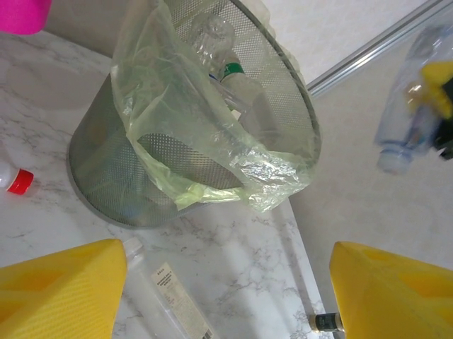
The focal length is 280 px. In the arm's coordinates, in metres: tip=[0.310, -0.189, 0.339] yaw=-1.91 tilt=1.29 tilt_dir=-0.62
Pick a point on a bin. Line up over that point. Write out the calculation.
Bin: pixel (213, 135)
Where the gripper would land: (5, 335)
Gap right in the picture ≈ 0.033 m
Gap up in the picture ≈ 0.118 m
Picture right, in the arm's axes = (cos(yaw), sin(yaw)) = (cos(-1.91), sin(-1.91)) = (-0.333, -0.943)
Picture up, in the arm's axes = (-sin(yaw), cos(yaw)) = (0.943, -0.333)
Move = gap right × picture right + gap up × picture up = 0.033 × (-0.333, -0.943) + 0.118 × (0.943, -0.333) = (0.100, -0.070) m
Target = tip + move = (0.310, -0.189) + (0.100, -0.070) = (0.410, -0.259) m
Distance to move = √(0.100² + (-0.070)²) = 0.122 m
Lined up already (within 0.02 m)? 0.122 ≥ 0.02, so no
